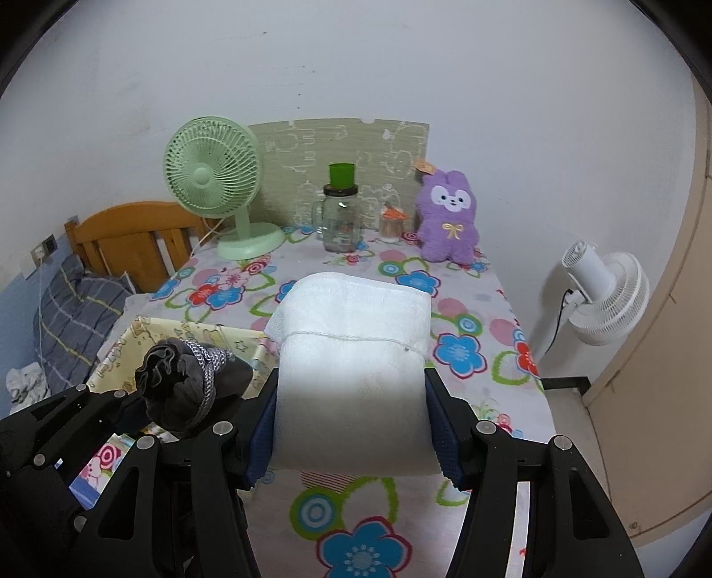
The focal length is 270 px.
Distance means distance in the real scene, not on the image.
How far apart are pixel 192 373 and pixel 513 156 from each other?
2.369 feet

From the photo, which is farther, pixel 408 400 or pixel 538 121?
pixel 538 121

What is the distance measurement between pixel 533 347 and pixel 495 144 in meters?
0.740

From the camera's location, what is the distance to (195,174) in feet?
1.291

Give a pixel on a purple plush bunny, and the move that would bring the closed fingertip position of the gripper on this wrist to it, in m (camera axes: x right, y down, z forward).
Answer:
[450,222], offset (0.195, -0.203, 0.389)

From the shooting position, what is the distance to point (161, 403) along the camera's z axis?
86 mm

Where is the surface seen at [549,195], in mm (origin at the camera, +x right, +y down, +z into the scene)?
(514, -288, 543)

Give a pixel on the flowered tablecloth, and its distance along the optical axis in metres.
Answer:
(463, 351), 0.362 metres

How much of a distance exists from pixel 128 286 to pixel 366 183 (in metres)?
0.945

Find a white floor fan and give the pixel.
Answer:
(601, 294)

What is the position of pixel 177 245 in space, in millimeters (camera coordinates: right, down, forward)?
(-560, -189, 727)

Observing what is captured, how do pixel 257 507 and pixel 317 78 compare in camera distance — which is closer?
pixel 257 507

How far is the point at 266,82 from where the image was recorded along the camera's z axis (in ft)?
1.509

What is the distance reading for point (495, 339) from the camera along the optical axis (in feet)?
1.242

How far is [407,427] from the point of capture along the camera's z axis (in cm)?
9.0

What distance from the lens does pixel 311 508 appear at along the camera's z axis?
0.204 m

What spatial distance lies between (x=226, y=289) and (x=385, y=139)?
0.471m

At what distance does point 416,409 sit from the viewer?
0.093 metres

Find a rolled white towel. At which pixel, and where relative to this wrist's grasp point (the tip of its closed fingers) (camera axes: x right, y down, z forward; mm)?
(352, 356), offset (-2, -17, -27)

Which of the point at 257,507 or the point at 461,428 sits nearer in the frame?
the point at 461,428

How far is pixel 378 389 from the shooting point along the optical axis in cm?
9.5
